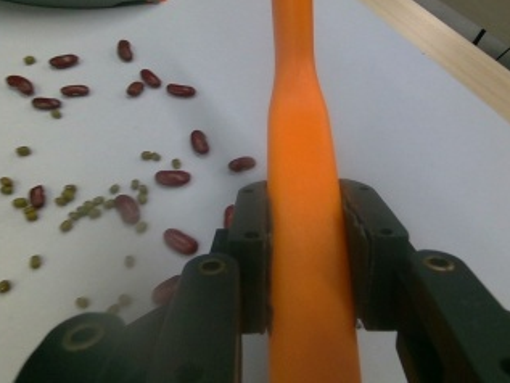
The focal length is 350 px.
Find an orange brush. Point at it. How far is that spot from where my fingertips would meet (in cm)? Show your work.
Where the fingertips would meet: pixel (298, 209), depth ≈ 11.2 cm
Orange brush: pixel (301, 206), depth ≈ 8.9 cm
Forward = object depth − fingertip depth = 8.9 − 11.2 = -2.3 cm
Right of the fingertips ≈ -0.1 cm
Down from the fingertips ≈ -0.2 cm
Straight-line distance = √(forward² + right² + down²) = √((-2.3)² + (-0.1)² + (-0.2)²) = 2.3 cm
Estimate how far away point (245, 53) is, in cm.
24.2
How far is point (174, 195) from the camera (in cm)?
17.2
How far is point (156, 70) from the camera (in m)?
0.220
